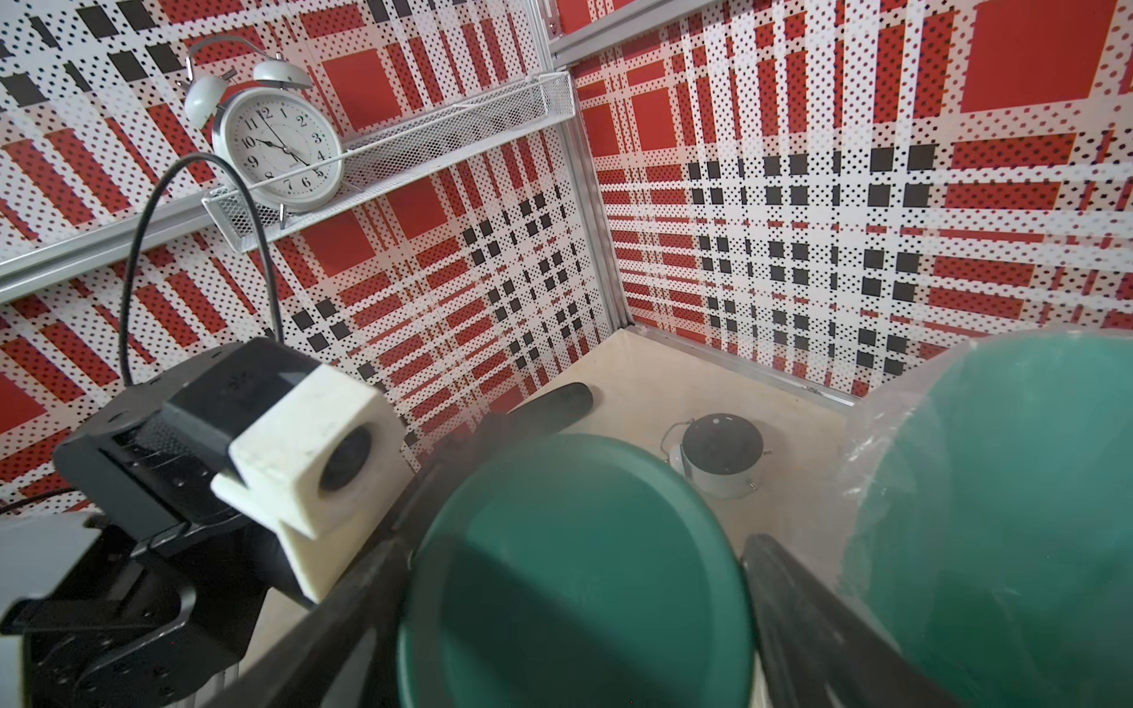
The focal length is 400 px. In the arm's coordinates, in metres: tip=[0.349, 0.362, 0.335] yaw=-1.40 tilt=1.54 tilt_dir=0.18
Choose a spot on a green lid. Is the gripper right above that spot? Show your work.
Green lid: at (577, 583)
Going straight down, the gripper lands at: (572, 574)
Gap right in the image ≈ 0.002 m
Gap up in the image ≈ -0.005 m
Image right, in the arm's axes = (cos(yaw), sin(yaw)) = (cos(-1.40), sin(-1.40)) = (0.170, -0.985)
Image up, in the arm's axes = (-sin(yaw), cos(yaw)) = (0.985, 0.170)
Move = gap right × image right + gap up × image up = 0.002 × (0.170, -0.985) + (-0.005) × (0.985, 0.170) = (-0.005, -0.003) m
New position = tip + move = (0.349, 0.362) + (-0.005, -0.003) = (0.344, 0.359) m
Length of the move = √((-0.005)² + (-0.003)²) = 0.006 m
Lined up (within 0.02 m)? 0.006 < 0.02, so yes
